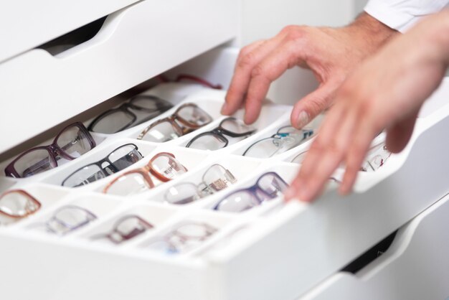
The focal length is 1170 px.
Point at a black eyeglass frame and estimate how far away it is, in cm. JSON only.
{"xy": [130, 105], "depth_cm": 164.9}
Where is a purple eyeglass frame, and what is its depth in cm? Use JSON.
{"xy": [51, 150], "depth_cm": 147.9}
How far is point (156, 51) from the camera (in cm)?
157.4
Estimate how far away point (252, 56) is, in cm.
162.3
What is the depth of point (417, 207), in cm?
142.5
